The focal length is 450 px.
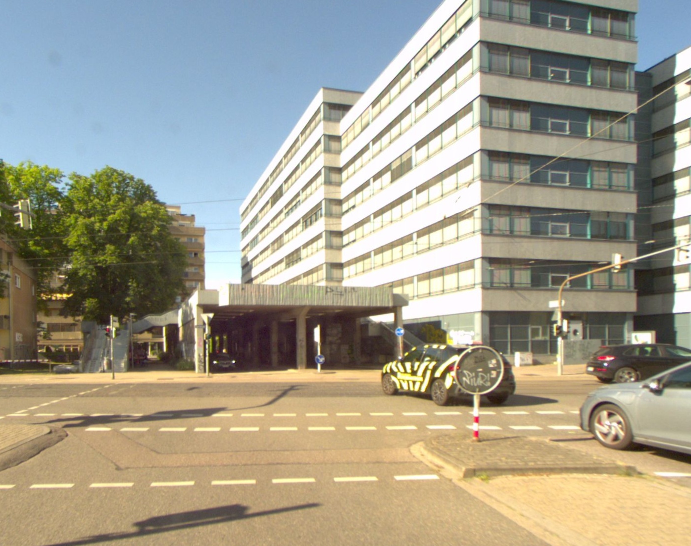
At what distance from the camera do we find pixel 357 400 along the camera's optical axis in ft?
44.0

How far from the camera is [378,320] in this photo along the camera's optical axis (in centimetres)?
4304

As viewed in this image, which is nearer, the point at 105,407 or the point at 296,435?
the point at 296,435

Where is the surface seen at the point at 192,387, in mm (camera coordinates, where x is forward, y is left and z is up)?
(16642, 6081, -4455)

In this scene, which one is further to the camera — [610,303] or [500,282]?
[610,303]

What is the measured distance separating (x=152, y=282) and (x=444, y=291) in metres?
29.4

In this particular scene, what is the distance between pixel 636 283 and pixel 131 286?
4896 centimetres

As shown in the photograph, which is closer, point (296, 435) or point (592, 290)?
point (296, 435)

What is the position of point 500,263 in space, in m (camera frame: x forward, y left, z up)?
(35.55, -10.34, 0.35)

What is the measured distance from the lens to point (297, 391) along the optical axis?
1548 cm

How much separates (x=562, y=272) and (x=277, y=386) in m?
27.3

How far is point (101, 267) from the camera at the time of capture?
4647 centimetres

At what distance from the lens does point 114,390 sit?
15273 millimetres

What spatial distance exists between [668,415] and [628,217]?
1533 inches

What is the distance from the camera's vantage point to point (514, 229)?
36.3 m

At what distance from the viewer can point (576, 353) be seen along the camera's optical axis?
1400 inches

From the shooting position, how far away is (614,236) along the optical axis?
4022 cm

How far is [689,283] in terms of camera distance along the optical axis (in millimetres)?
42268

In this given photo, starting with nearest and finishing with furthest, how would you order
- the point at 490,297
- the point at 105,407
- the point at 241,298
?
the point at 105,407, the point at 241,298, the point at 490,297

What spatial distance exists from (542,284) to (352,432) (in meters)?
31.5

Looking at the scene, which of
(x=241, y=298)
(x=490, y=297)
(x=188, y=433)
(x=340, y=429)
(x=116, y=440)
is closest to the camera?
(x=116, y=440)

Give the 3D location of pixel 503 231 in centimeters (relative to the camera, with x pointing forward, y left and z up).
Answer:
(3596, -1049, 258)

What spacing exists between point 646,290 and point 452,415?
4100cm
